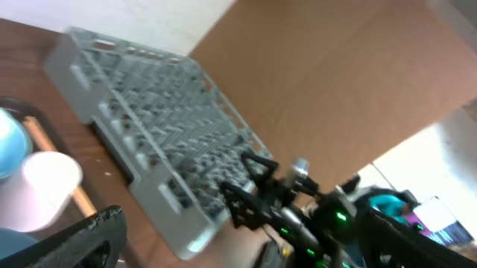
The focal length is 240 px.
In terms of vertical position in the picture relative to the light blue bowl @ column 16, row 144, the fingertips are further down.
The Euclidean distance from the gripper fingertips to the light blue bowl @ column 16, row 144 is 350 millimetres.
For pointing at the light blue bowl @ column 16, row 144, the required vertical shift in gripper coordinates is down.
